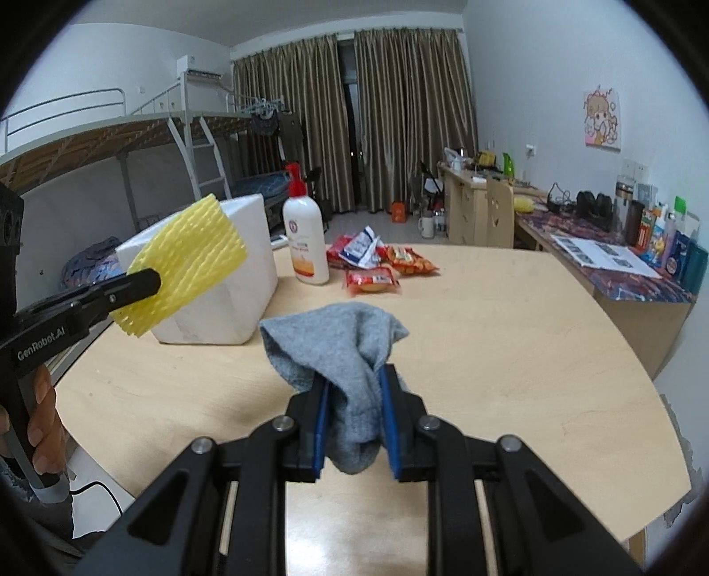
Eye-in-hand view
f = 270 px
Q: How far into the scene is the surface at 285,470, counting from the camera?
a. 0.07 m b. 0.10 m
A: a
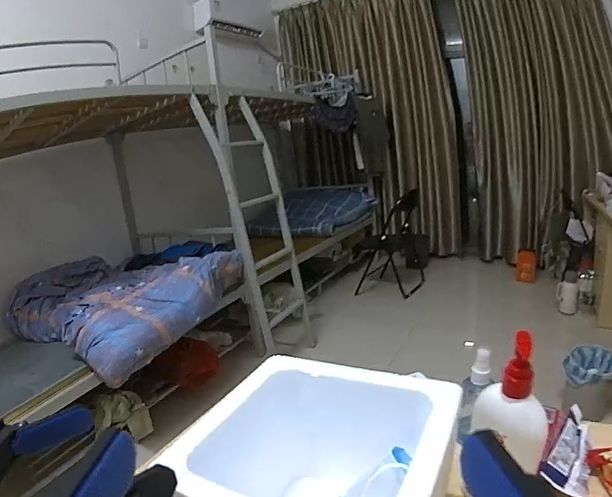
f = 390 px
Q: How far into the scene is the surface at 331,36, counting from the camera?
a. 2.01 m b. 10.93 m c. 6.22 m d. 3.54 m
A: d
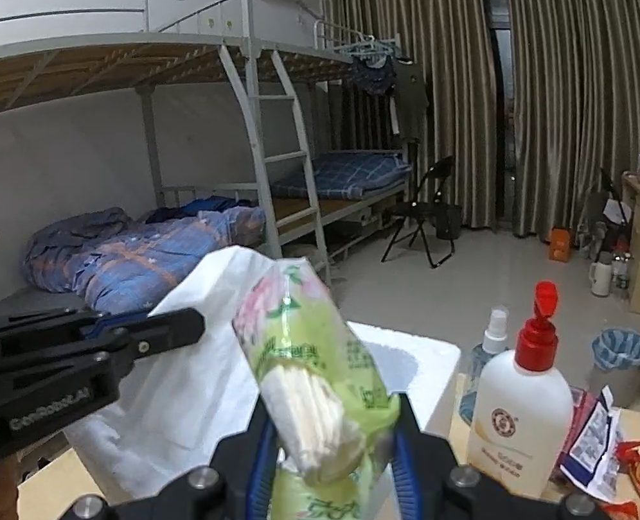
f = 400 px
Q: How far into the scene is the surface at 513,67, counting from the camera?
a. 2.77 m b. 4.31 m c. 6.69 m d. 10.39 m
A: a
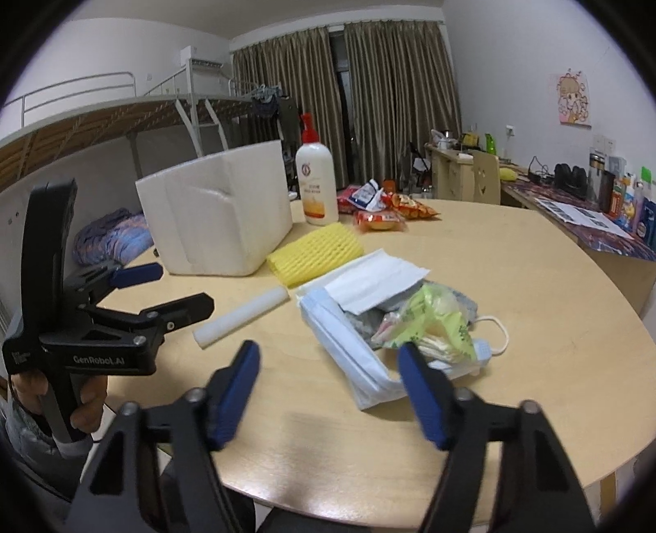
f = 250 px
Q: How far into the scene is the surface at 325,110, counting from the camera?
a. 1.55 m b. 3.05 m
A: b
